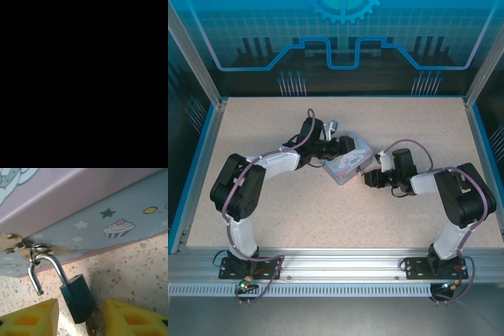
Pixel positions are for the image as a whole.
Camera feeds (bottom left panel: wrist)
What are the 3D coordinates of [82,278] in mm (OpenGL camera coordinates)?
(-1, -17, -92)

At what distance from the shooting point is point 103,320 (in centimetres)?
9.8

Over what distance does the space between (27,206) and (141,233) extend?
0.066 m

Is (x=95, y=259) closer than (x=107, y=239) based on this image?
No

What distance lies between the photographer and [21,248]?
0.078 m

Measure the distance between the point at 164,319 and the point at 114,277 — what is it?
41 mm

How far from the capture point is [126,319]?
72 millimetres

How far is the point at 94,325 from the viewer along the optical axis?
9.9 cm

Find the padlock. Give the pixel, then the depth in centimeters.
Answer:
[77,301], 8.3 centimeters

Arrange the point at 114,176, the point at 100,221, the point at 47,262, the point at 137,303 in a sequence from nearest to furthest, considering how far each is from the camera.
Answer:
the point at 114,176 < the point at 100,221 < the point at 137,303 < the point at 47,262

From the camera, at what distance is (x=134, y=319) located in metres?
0.073

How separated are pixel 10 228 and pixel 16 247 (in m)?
0.020

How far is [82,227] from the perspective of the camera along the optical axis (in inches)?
2.80

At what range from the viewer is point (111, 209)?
2.38 inches

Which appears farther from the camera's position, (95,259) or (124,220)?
(95,259)

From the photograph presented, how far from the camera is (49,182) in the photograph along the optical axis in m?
0.045

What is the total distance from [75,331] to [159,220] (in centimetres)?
9.5

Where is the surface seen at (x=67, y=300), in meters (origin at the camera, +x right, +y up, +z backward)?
(-0.010, -0.028, -0.083)
